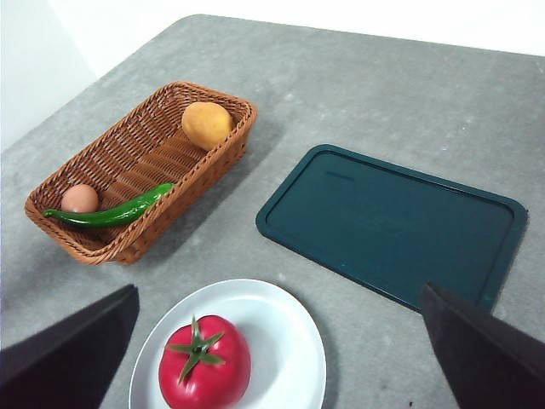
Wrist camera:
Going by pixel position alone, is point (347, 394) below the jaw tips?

yes

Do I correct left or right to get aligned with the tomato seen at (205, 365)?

left

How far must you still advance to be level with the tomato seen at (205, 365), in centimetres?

14.0

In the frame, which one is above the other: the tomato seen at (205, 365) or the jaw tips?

the jaw tips

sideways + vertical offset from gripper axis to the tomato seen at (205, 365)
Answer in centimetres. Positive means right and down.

[-6.0, 16.4]

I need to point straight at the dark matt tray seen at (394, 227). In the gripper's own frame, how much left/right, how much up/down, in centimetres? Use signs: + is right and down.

[12.7, 10.6]

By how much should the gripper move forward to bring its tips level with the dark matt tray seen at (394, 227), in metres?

0.280

